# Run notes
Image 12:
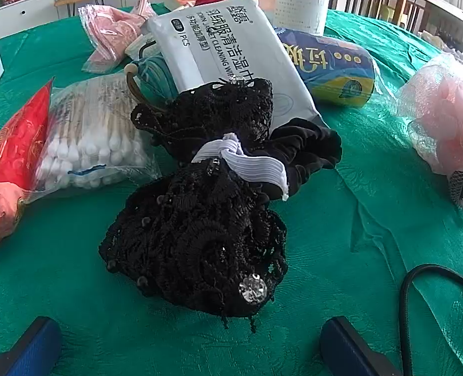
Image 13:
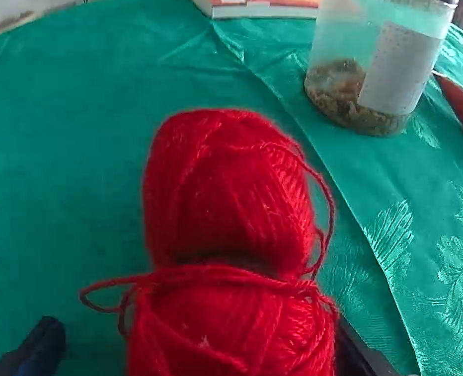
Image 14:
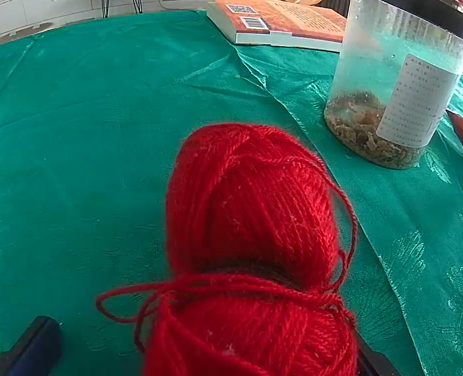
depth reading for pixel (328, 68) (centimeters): 29.8
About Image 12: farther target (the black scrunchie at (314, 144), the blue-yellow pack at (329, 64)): blue-yellow pack
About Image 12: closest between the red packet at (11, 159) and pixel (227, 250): pixel (227, 250)
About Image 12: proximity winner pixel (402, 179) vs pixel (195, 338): pixel (195, 338)
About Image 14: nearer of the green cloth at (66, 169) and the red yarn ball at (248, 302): red yarn ball
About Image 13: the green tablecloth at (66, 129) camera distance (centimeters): 17.4
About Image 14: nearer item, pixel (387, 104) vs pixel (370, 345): pixel (370, 345)
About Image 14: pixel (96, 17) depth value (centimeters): 212.1
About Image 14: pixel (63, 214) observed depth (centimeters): 13.5
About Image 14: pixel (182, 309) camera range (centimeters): 6.8
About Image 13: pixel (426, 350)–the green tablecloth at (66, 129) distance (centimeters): 23.5
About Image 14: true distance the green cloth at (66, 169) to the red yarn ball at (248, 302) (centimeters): 13.9
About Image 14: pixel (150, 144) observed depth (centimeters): 17.7
